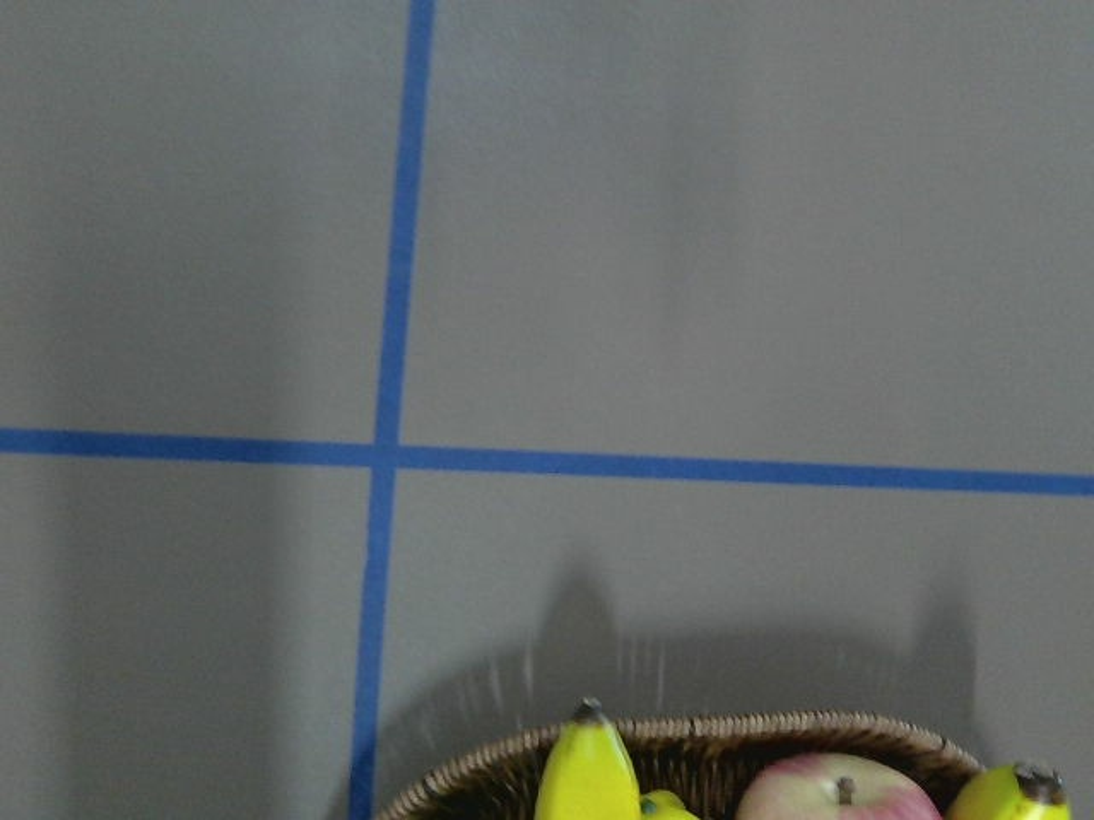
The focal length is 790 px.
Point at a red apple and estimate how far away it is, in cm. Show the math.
Position in the image: (817, 784)
Edges: (749, 786), (918, 786)
Size in pixels = 918 - 749 = 169 px
Physical size ≈ 5.8 cm
Depth = focal length × physical size / size in pixels = 790 × 5.8 / 169 = 27.1 cm
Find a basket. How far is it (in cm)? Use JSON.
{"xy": [705, 759], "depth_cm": 29.8}
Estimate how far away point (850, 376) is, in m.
0.33
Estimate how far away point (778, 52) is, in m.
0.31
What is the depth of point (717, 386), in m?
0.32
